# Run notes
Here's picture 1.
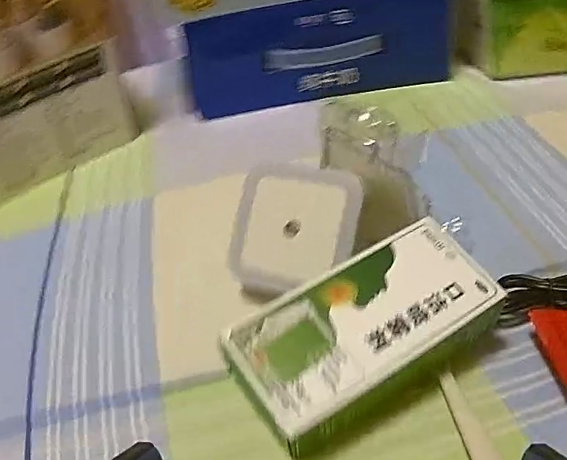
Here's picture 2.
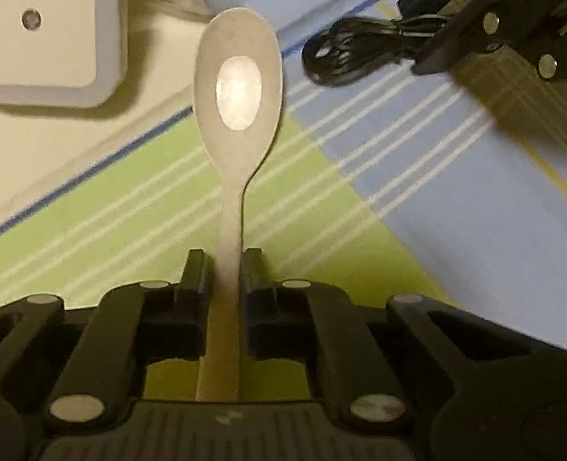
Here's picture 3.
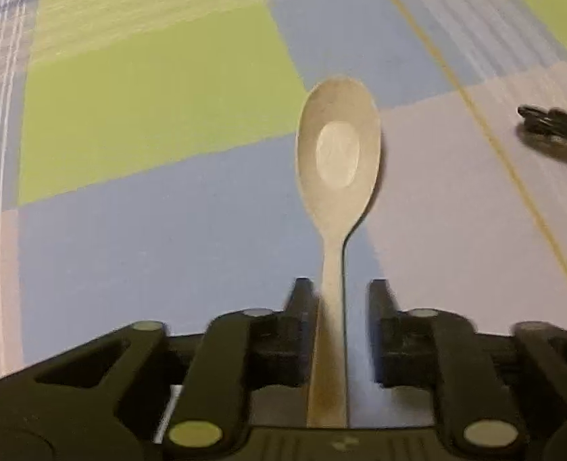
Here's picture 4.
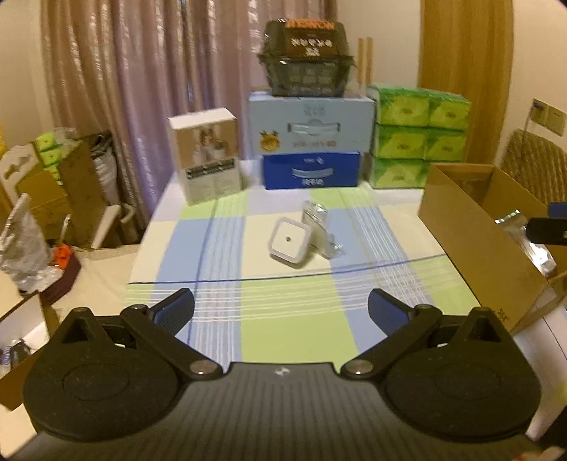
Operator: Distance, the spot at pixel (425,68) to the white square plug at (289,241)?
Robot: Close to 27.4 inches.
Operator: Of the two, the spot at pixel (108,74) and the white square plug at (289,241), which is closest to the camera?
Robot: Going with the white square plug at (289,241).
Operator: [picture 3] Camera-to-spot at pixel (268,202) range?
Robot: It's roughly 8.1 inches from the lens.
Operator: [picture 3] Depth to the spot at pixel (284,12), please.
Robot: I'd say 10.1 inches.
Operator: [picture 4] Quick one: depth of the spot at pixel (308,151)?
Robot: The camera is 22.2 inches from the spot at pixel (308,151).
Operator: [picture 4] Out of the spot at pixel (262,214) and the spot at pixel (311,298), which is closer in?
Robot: Closer: the spot at pixel (311,298)
